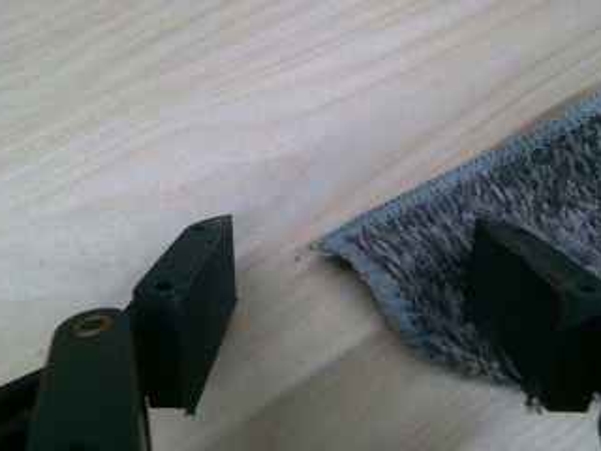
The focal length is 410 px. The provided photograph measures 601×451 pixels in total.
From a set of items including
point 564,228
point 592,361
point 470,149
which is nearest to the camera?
point 592,361

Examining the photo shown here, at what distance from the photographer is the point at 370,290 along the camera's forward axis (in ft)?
0.36

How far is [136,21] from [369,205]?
0.10 meters

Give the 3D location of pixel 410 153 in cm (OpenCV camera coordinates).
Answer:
(3.4, -2.2, 12.4)

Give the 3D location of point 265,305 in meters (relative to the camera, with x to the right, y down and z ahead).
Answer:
(-0.009, 0.021, 0.109)

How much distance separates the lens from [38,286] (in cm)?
10.9

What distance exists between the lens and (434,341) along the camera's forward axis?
0.10 m

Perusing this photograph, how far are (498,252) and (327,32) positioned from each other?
9.5cm

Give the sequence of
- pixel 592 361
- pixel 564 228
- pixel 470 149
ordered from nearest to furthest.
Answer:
1. pixel 592 361
2. pixel 564 228
3. pixel 470 149

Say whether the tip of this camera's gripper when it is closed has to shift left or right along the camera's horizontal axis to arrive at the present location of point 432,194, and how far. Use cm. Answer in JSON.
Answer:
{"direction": "right", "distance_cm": 2.2}

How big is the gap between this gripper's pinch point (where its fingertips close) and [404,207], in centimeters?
2.1

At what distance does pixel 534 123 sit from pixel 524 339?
0.280 ft

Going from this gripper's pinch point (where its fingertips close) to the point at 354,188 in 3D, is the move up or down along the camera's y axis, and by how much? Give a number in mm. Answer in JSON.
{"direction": "up", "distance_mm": 18}

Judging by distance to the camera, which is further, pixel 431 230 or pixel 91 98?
pixel 91 98

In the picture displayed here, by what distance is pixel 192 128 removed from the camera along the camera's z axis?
12.4cm

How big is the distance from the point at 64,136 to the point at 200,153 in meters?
0.04

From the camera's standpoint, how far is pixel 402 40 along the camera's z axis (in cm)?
13.7

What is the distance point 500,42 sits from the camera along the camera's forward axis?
138 millimetres

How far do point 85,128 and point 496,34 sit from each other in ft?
0.46

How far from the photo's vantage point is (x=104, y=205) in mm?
116

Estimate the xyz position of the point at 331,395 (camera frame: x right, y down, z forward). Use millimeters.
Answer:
(8, 43, 103)

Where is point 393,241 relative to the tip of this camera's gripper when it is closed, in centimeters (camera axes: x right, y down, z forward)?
(1.2, -0.3, 0.1)

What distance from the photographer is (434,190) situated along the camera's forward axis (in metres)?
0.12

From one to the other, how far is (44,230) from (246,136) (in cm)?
6.2

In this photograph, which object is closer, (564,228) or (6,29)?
(564,228)

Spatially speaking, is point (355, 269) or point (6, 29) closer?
point (355, 269)

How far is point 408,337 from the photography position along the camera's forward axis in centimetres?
10.5
